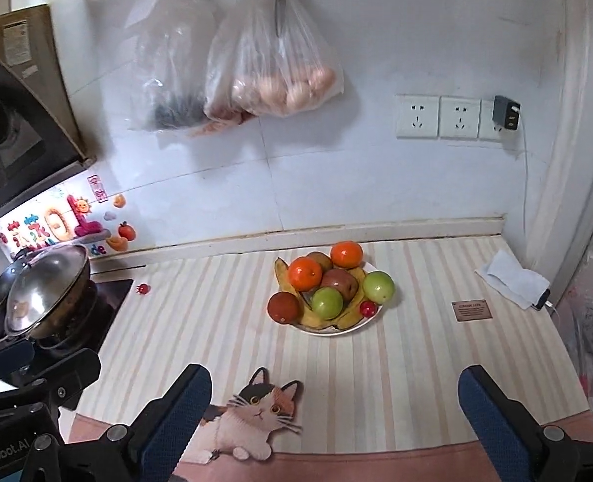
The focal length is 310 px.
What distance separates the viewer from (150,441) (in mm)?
66

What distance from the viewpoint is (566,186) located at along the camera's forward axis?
0.419m

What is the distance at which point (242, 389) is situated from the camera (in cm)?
46.4

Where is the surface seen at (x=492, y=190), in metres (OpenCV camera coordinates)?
(0.446, -0.133, 0.601)

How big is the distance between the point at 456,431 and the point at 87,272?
829 millimetres

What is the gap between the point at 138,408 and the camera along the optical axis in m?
0.456

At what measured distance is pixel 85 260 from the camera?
623mm

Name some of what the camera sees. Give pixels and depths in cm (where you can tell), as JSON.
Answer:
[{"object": "white plate", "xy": [336, 332], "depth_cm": 48.5}, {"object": "lidded wok", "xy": [45, 293]}, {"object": "dark red fruit", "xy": [284, 307], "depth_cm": 49.9}, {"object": "white cloth", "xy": [512, 280], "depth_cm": 50.8}, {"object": "small brown card", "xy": [471, 311], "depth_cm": 49.7}]

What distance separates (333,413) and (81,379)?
1.242ft

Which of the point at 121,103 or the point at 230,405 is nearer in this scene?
the point at 230,405

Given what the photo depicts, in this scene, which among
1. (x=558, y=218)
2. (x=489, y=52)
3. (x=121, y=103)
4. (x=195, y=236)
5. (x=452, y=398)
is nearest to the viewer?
(x=452, y=398)

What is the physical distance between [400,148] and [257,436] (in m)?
0.583

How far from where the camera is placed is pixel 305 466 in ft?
1.119

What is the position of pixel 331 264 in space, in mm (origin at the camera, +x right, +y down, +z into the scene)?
(68, 46, 595)

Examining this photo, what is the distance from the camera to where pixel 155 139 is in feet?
1.991

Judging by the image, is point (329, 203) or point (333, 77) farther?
point (329, 203)

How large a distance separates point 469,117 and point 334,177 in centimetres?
31.1

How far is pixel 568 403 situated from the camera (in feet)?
0.976
